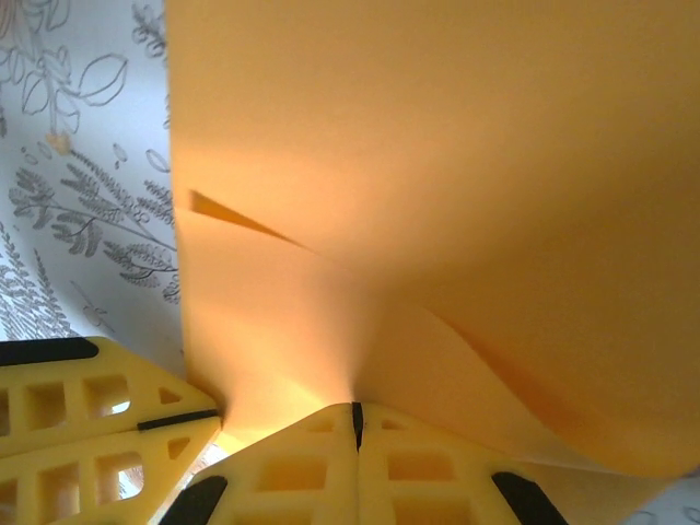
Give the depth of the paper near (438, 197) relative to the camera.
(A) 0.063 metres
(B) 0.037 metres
(A)
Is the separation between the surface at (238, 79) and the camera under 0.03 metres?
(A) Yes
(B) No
(B)
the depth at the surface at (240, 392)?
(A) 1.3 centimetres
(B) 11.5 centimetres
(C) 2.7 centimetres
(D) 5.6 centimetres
(B)
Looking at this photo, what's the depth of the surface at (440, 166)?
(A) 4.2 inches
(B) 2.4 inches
(B)
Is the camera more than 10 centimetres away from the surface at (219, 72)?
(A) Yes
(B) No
(B)
